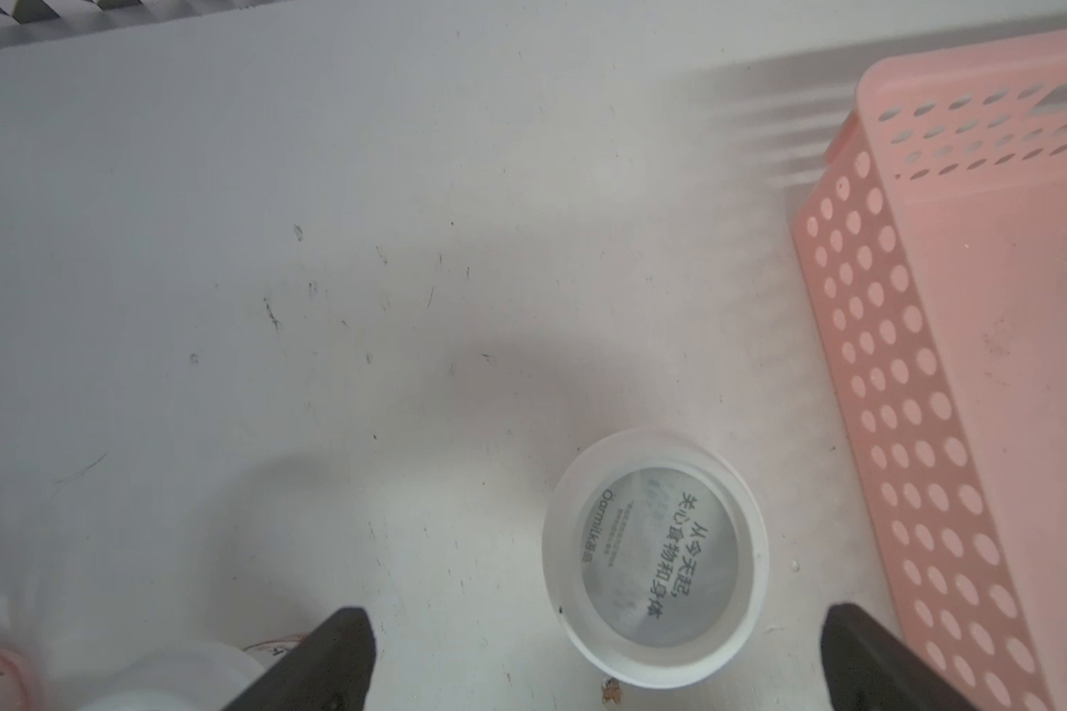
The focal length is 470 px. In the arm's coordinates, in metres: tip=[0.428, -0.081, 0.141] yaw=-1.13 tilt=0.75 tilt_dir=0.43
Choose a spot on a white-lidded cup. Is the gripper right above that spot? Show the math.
White-lidded cup: pixel (655, 556)
Where the gripper would land: (569, 571)
Gap right in the picture ~ 0.027 m
Gap up in the picture ~ 0.004 m
Picture right, in the arm's axes = (cos(yaw), sin(yaw)) = (cos(-1.13), sin(-1.13)) = (0.427, -0.904)
Picture up, in the arm's axes = (-sin(yaw), cos(yaw)) = (0.904, 0.427)
Move = gap right * picture right + gap up * picture up = 0.027 * (0.427, -0.904) + 0.004 * (0.904, 0.427) = (0.015, -0.023) m
New position = tip + move = (0.428, -0.081) + (0.015, -0.023) = (0.443, -0.104) m
Length of the move = sqrt(0.015**2 + (-0.023)**2) = 0.027 m
Lined up (within 0.02 m)? 0.027 >= 0.02, so no
